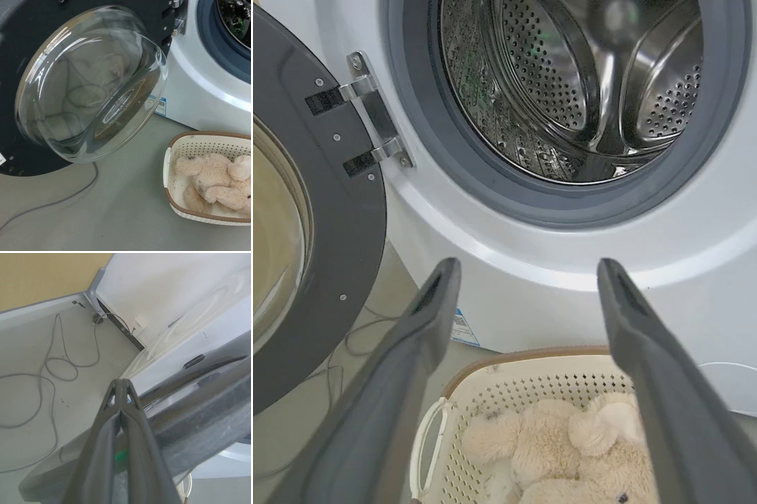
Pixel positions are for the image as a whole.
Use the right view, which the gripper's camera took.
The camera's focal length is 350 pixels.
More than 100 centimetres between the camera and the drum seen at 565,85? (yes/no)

no

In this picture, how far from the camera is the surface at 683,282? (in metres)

I'd estimate 0.346 metres.

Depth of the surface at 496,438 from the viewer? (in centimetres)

43.1 centimetres or so.

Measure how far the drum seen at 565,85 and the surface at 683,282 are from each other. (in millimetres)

Looks like 478 millimetres.

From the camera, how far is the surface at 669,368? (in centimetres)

About 7.3 centimetres from the camera.

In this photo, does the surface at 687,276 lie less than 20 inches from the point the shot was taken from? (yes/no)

yes

